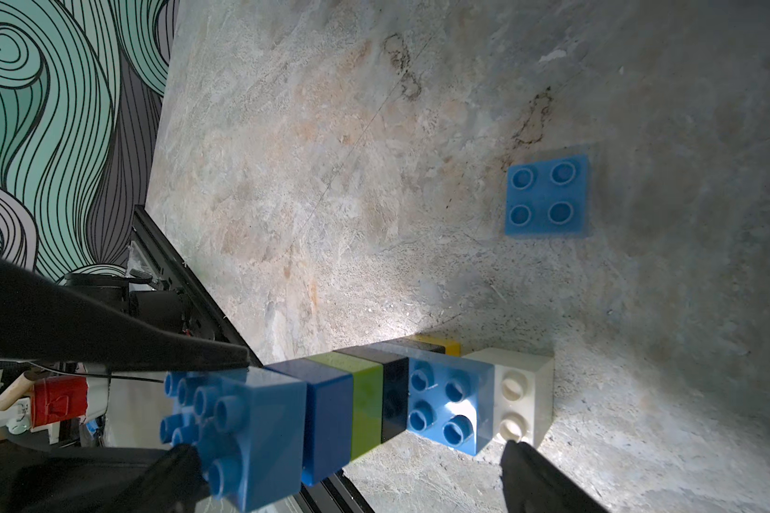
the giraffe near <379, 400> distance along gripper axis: 0.031 metres
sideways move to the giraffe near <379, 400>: right by 0.013 metres
